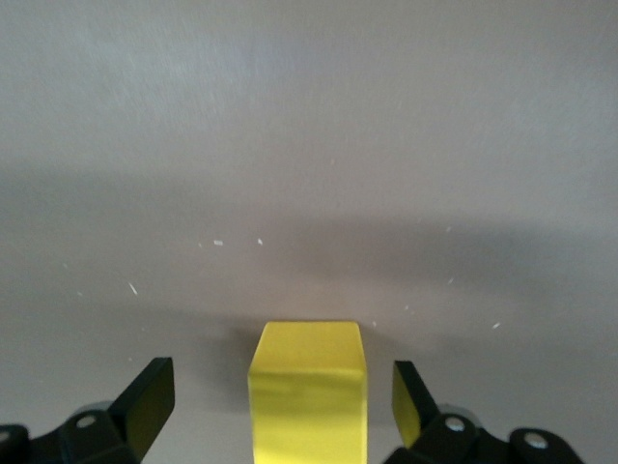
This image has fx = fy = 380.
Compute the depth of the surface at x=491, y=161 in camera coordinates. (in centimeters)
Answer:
Looks like 17.9 cm.
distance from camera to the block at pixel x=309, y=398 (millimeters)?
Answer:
Its depth is about 152 mm.
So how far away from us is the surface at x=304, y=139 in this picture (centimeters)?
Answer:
It's about 18.1 cm away.
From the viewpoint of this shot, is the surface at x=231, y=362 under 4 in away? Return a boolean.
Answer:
False
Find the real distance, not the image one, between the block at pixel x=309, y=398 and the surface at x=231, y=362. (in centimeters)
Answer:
It comes to 7.1 cm.
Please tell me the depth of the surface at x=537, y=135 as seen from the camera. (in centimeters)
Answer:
That's 17.6 cm.
